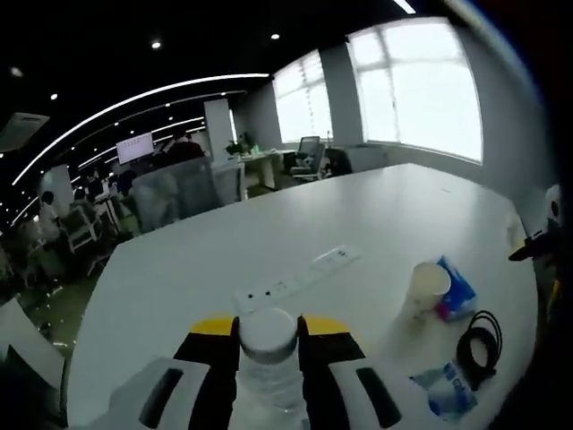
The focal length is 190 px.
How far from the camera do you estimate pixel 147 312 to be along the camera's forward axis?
319 millimetres

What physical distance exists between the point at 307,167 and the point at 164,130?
5.077m

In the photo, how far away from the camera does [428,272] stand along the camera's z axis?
19.7 cm

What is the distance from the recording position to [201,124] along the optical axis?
17.345 ft

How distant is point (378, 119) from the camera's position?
2.028 meters

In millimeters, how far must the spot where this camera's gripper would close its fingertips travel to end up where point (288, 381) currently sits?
161

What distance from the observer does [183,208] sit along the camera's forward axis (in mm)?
912

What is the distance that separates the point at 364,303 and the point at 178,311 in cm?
35.3

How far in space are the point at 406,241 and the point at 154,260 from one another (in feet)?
2.403

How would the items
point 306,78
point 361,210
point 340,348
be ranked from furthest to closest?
point 306,78 → point 361,210 → point 340,348

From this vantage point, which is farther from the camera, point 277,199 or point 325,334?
point 277,199

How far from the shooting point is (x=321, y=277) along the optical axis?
0.356m

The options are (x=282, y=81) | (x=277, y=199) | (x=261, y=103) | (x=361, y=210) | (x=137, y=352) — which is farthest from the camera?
(x=261, y=103)

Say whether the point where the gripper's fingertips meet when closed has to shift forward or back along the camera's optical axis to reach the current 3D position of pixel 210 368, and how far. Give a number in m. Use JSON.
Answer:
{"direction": "back", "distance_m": 0.071}

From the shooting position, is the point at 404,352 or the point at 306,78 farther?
the point at 306,78

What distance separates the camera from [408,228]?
17.12 inches

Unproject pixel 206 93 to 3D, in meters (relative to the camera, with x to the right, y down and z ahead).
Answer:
(-2.054, -3.868, 4.264)

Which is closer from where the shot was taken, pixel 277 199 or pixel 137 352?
pixel 137 352

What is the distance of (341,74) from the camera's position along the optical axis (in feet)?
6.935

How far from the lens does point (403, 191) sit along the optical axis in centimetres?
68.2

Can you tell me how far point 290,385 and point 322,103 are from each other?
12.070 feet

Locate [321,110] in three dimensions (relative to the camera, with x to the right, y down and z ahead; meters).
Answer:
(0.820, -2.111, 2.934)

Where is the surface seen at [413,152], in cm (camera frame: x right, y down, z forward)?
(162.0, -87.6, 170.1)

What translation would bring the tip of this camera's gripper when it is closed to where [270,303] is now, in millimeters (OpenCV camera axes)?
(-8, 86, 195)

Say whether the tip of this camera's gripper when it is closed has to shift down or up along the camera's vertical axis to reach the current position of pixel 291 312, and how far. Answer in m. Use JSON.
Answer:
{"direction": "down", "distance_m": 0.093}

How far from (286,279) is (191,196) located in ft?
2.544

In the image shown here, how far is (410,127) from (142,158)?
3664mm
